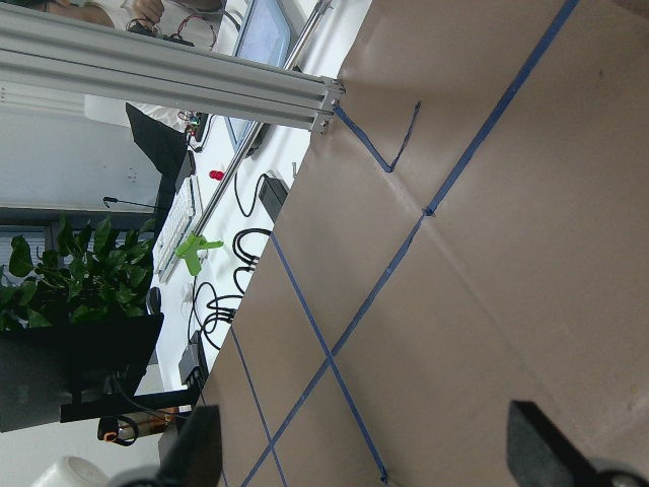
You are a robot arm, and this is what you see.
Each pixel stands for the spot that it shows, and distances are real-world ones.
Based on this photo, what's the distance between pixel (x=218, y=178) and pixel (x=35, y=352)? ~20.8 inches
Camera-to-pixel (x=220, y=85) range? ~20.1 inches
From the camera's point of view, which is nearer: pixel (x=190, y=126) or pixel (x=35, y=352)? pixel (x=35, y=352)
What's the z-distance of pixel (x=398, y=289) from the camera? ~20.0 inches
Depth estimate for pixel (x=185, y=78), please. ~19.2 inches
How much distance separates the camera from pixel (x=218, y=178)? ~43.7 inches
